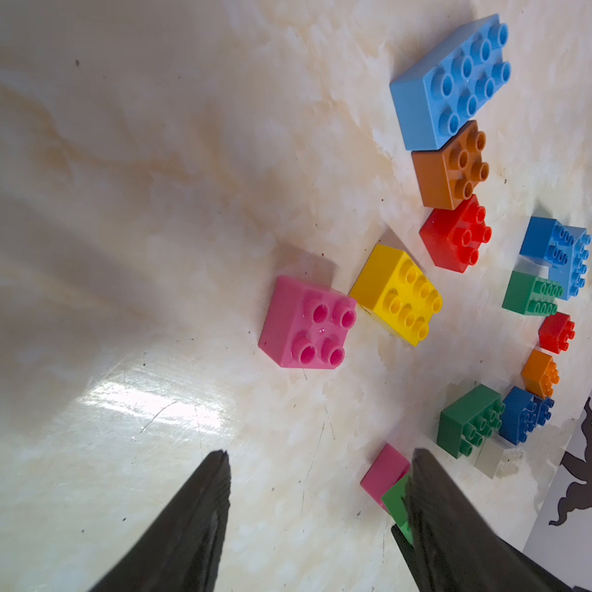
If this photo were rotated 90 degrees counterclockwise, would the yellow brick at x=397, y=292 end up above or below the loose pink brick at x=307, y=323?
above
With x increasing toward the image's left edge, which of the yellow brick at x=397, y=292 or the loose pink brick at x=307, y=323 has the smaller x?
the yellow brick
